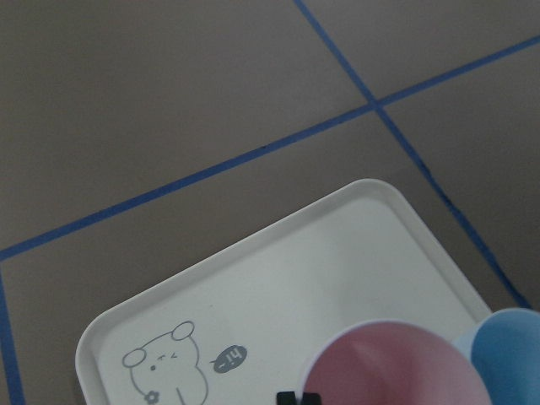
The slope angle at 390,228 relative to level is 1°.
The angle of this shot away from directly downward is 29°.
